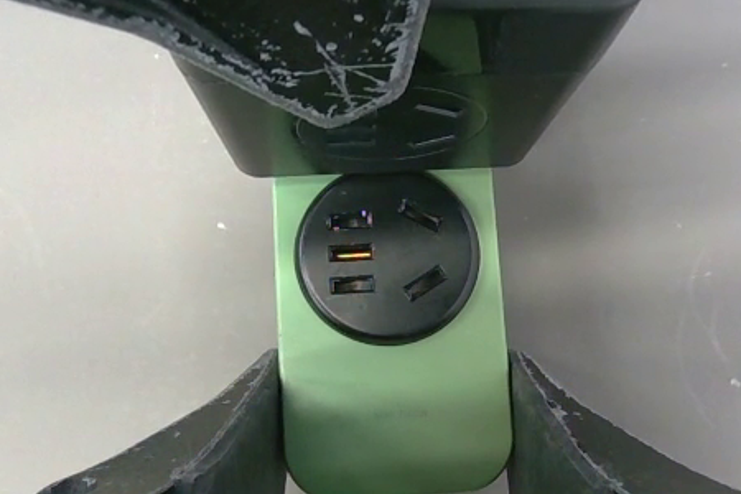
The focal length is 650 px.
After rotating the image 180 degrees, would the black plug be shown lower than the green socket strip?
yes
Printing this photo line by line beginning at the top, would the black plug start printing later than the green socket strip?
no
